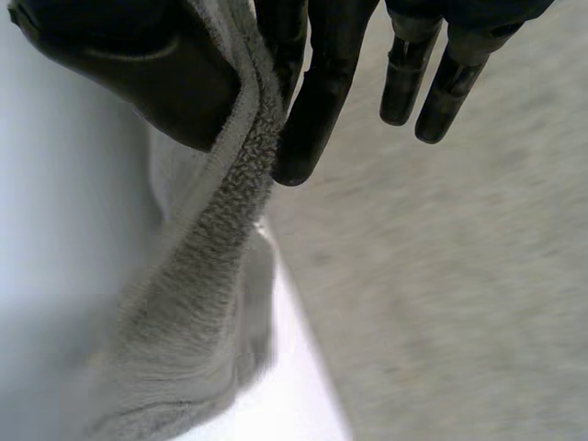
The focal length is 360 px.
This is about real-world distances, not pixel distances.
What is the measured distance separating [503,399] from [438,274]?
0.595 feet

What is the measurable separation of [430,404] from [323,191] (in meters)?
0.363

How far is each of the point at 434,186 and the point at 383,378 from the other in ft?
0.990

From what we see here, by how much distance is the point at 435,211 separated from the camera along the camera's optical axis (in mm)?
543

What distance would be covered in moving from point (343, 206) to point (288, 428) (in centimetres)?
33.6

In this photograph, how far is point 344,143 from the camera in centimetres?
61.7

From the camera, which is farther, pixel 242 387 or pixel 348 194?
pixel 348 194

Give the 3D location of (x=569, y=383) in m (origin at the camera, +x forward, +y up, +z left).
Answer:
(0.453, -0.210, -0.351)

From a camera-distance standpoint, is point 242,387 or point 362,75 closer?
point 242,387

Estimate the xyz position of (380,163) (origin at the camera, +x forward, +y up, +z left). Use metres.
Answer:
(0.587, 0.088, -0.146)

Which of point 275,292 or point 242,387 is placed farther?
point 275,292

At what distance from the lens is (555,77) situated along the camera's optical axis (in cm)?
49.2

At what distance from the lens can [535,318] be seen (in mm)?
475

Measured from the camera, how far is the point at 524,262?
0.487m

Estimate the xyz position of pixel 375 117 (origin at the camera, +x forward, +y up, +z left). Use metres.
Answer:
(0.598, 0.166, -0.140)

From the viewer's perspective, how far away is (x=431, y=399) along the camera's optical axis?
52.0cm

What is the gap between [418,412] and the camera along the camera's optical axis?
1.724ft

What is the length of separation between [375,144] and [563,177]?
0.262 meters

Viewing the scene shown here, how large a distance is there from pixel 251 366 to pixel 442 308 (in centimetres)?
28.5

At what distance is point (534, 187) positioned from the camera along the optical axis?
0.490 meters

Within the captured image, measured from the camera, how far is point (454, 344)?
0.514 metres
